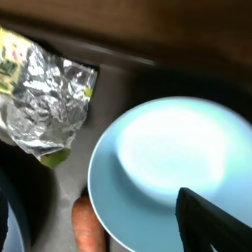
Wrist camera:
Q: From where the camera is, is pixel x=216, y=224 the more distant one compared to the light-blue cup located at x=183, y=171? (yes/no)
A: No.
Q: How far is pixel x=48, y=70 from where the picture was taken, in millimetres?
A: Roughly 188 millimetres.
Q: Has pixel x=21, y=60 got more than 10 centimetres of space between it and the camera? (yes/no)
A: Yes.
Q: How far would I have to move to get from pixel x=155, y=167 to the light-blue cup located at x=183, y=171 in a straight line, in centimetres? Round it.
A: Roughly 2 centimetres.
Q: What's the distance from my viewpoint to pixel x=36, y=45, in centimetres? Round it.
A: Roughly 18 centimetres.
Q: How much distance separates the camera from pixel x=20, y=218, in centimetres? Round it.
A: Roughly 18 centimetres.
